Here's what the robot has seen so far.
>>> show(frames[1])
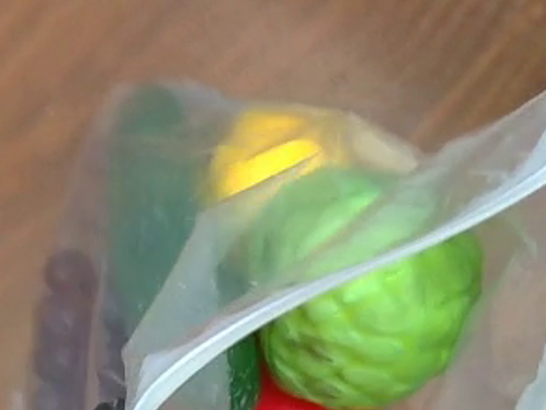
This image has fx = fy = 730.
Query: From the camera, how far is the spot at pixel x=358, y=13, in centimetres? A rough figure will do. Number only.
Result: 38
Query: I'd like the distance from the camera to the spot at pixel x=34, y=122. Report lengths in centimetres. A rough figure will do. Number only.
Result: 37
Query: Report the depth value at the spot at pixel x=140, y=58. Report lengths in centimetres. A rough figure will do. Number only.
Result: 37
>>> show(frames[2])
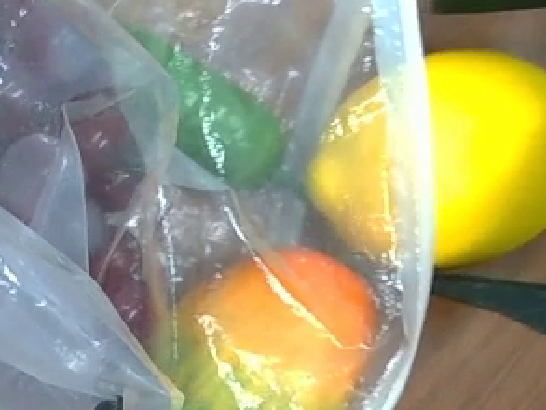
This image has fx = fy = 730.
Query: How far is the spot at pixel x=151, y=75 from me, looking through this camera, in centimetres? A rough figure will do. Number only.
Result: 20
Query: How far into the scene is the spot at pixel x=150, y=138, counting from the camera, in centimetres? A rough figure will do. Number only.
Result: 19
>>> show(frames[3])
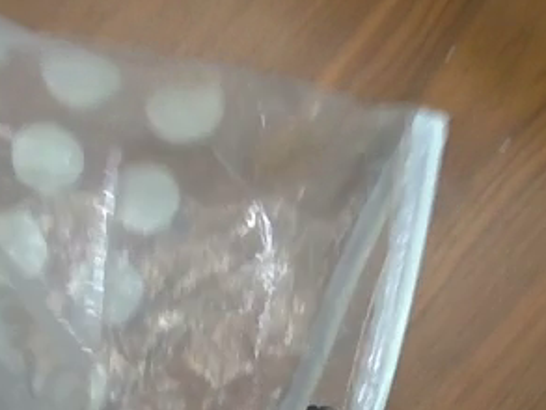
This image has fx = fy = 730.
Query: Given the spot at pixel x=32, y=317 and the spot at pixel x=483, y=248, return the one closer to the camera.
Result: spot at pixel x=32, y=317
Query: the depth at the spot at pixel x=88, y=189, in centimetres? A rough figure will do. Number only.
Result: 29
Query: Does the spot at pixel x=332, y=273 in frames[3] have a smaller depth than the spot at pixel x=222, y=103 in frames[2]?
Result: nope
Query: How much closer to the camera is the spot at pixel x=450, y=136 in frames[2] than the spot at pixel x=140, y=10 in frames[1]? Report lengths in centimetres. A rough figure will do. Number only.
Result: 16
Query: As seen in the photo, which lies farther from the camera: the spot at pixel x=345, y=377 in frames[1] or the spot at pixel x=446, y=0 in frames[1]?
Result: spot at pixel x=446, y=0 in frames[1]
